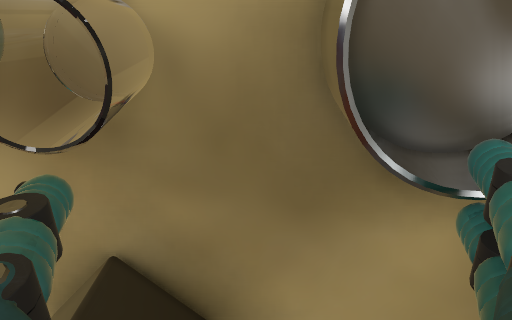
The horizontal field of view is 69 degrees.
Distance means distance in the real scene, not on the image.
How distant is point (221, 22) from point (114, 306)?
0.431 ft

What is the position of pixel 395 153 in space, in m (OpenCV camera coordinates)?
(0.053, -0.002, 0.141)

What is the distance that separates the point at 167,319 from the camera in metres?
0.184

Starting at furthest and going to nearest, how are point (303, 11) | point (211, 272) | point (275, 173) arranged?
point (211, 272)
point (275, 173)
point (303, 11)

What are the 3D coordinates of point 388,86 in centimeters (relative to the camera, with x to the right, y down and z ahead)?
(5.2, -2.9, 14.7)

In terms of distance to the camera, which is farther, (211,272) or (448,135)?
(211,272)

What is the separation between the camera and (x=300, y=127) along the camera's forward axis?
159mm

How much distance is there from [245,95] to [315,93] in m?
0.029

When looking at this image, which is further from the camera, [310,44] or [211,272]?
[211,272]

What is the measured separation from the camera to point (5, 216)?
10.1cm

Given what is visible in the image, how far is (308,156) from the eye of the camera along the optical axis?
0.165m

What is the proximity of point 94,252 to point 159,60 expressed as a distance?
10.6cm

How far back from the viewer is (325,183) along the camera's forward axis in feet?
0.556

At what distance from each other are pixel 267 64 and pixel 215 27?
2.5 cm

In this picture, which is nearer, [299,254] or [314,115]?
[314,115]

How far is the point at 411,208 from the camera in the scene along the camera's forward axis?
17.3 cm

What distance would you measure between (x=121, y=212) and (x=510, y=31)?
0.590ft

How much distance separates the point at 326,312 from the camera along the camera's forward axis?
0.200 m

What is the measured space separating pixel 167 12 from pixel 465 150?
0.133 m

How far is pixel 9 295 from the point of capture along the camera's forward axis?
0.237 ft

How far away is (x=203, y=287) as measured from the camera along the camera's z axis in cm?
19.7

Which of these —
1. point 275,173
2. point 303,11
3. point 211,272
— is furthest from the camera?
point 211,272

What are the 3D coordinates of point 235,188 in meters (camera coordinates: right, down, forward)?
(-0.009, 0.013, 0.172)
